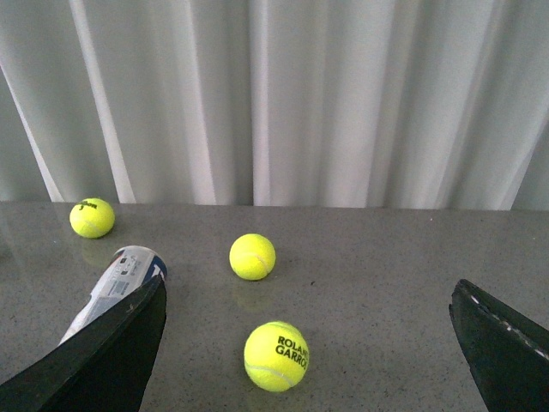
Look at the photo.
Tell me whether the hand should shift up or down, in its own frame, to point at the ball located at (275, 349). down
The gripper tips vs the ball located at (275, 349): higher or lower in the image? higher
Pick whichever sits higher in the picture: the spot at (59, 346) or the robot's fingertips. the robot's fingertips
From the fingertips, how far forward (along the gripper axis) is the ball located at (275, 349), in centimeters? 14.6 centimeters
